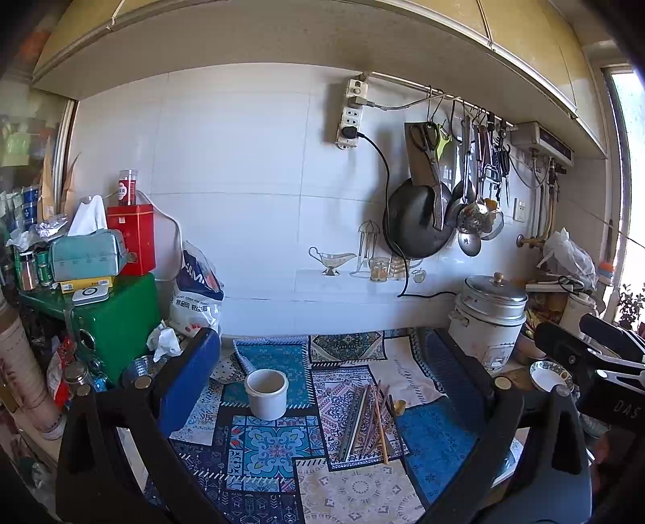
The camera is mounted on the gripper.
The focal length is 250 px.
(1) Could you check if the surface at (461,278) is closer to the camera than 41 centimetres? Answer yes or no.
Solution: no
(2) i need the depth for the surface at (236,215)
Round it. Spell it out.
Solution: sixty-one centimetres
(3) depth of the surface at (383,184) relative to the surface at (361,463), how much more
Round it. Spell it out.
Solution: twenty-nine centimetres
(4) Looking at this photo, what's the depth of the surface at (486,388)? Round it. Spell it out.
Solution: seven centimetres
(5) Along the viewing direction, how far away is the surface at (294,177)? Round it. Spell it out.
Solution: sixty-one centimetres
